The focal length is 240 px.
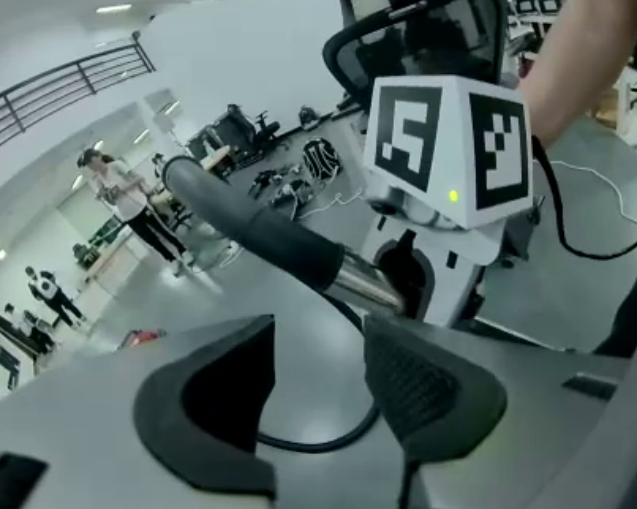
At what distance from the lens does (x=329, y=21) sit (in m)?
2.724

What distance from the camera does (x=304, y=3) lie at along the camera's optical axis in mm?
2544

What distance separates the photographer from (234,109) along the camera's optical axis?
357.2cm

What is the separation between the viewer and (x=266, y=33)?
297.2 cm

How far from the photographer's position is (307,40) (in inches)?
118.15

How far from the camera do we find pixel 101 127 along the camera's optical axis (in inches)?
129.33

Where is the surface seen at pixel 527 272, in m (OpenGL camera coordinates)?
(0.911, -0.123, -0.878)

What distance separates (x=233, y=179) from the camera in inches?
166.38

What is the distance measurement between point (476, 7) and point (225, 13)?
15.710 feet

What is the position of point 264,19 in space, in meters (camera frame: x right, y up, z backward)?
(-0.946, 3.900, -2.782)

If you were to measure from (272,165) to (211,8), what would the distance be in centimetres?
326.0

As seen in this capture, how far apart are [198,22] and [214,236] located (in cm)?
410.7

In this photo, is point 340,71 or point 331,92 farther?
point 331,92

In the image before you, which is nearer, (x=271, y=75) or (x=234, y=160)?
(x=271, y=75)

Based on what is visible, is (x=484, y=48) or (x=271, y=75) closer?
(x=484, y=48)

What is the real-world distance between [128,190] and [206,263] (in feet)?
3.547

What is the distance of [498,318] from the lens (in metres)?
0.853

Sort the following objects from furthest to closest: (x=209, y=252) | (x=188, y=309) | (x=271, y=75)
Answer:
(x=271, y=75) > (x=209, y=252) > (x=188, y=309)

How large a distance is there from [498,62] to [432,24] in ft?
0.791

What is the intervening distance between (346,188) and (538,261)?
1.535m

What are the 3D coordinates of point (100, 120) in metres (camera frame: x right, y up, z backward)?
(-4.021, 2.192, -2.985)

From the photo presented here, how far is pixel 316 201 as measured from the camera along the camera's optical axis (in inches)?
84.90

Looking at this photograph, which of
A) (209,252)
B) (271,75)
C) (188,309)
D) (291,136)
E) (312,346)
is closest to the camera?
(312,346)
